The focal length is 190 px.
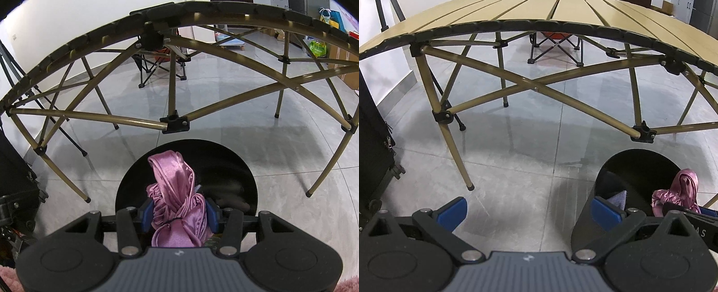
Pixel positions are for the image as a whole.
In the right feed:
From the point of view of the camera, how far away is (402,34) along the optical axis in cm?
18.7

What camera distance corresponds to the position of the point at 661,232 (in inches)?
2.54

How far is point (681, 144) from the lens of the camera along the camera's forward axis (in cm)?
72.9

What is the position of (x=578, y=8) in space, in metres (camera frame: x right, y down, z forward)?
(0.061, -0.199, 0.228)

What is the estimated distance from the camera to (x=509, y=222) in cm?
52.2

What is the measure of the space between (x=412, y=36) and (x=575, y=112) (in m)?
0.728

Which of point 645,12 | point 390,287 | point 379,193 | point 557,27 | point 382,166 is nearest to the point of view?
point 390,287

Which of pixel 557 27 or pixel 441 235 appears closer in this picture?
pixel 441 235

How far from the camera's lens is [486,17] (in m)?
0.183

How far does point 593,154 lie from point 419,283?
69.0 cm

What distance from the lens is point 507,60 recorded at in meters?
1.198

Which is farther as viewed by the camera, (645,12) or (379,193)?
(379,193)

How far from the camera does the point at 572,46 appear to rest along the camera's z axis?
1.345 metres

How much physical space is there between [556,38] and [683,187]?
1.558 m

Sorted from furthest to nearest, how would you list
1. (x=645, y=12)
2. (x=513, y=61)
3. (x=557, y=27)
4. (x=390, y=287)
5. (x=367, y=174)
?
(x=513, y=61) → (x=367, y=174) → (x=645, y=12) → (x=557, y=27) → (x=390, y=287)

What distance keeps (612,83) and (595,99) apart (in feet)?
0.714

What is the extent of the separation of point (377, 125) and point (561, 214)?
64.3 centimetres

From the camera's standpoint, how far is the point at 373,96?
2.434 feet

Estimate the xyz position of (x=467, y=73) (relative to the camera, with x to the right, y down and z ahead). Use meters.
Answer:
(-0.431, -0.448, 1.088)

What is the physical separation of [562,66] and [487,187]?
34.47 inches

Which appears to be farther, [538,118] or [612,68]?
[538,118]

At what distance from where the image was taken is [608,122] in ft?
0.996

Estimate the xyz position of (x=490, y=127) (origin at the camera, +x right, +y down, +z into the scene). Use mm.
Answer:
(-193, -73, 771)
